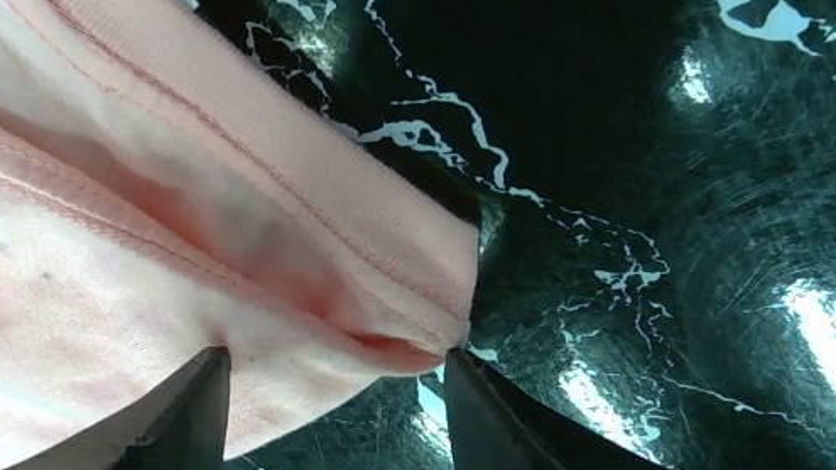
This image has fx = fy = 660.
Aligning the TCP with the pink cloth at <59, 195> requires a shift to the left.
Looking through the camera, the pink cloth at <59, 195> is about 138 millimeters away.
